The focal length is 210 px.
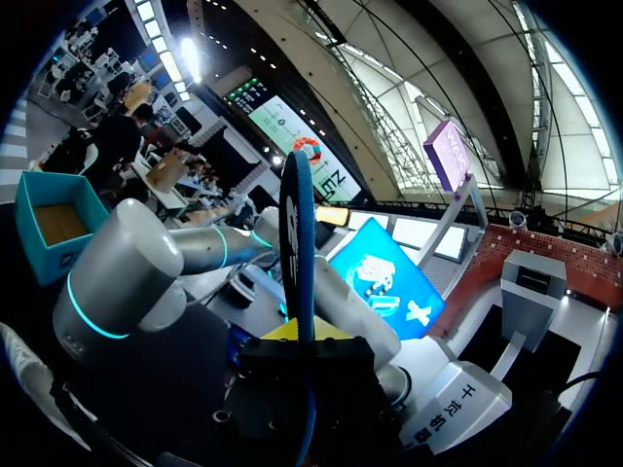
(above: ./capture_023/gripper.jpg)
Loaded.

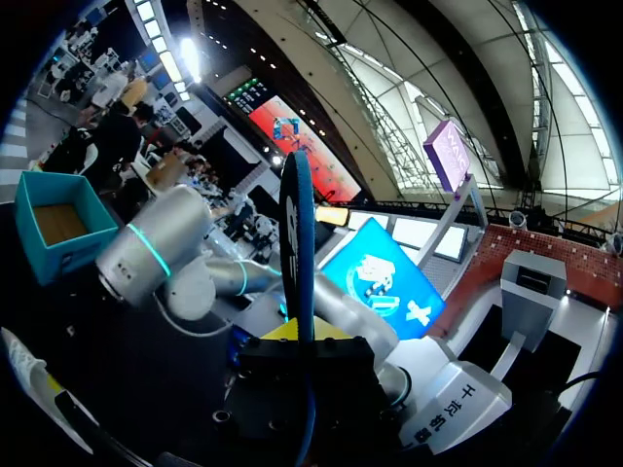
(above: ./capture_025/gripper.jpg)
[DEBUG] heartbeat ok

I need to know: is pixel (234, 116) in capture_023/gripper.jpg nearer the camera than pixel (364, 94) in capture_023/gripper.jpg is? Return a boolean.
false
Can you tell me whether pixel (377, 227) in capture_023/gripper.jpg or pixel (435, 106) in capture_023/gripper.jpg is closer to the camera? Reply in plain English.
pixel (377, 227) in capture_023/gripper.jpg
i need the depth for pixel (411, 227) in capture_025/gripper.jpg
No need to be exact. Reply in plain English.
About 11 feet.
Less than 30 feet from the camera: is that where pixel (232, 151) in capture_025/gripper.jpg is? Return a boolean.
true
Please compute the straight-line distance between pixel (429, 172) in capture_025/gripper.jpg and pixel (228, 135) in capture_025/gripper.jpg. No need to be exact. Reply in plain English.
~21 feet
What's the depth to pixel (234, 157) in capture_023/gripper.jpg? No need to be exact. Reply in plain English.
It's 20 feet away.
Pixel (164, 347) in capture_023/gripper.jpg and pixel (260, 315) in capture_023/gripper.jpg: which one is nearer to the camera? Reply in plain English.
Pixel (164, 347) in capture_023/gripper.jpg, it seems.
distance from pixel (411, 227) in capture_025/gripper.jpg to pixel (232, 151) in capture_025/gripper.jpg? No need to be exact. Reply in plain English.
I get 19 feet.
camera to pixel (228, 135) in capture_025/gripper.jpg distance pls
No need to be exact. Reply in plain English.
Its depth is about 20 feet.
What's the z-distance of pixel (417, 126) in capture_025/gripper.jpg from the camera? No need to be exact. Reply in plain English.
Roughly 16 feet from the viewpoint.
